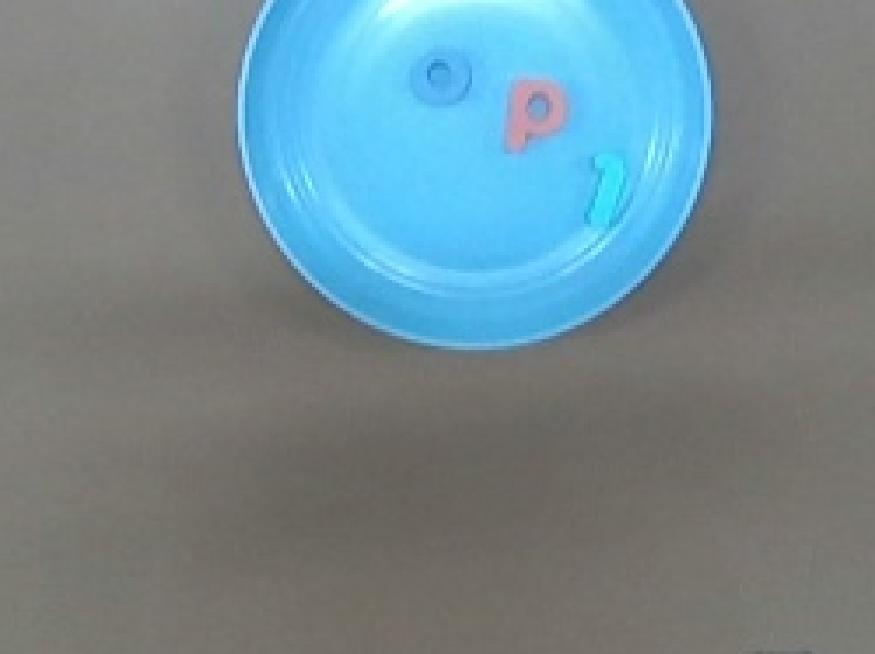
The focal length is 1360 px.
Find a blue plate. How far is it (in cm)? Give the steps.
Position in the image: (474, 96)
Edges: (239, 113), (712, 113)
Span in the image = 712 - 239 = 473 px
Real span: about 19.7 cm
Depth = focal length * real span / span in the image = 1360 * 19.7 / 473 = 56.6 cm
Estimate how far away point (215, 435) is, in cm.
61.3
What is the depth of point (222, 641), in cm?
62.8
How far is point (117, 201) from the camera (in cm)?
59.7
